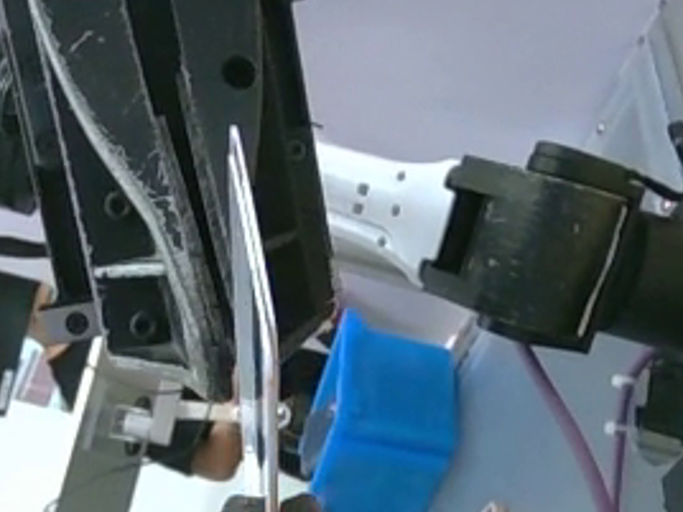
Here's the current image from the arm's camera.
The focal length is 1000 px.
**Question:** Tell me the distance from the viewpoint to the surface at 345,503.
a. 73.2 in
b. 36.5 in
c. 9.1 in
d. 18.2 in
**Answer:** b

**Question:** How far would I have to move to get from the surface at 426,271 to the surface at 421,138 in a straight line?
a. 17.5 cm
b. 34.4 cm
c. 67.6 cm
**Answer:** b

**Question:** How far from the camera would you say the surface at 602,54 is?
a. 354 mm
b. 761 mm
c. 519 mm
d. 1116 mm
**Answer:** b

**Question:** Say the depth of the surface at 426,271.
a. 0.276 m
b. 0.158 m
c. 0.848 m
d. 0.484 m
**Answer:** d

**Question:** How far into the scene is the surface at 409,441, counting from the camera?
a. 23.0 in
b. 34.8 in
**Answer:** b

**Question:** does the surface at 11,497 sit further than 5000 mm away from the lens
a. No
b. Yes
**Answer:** a

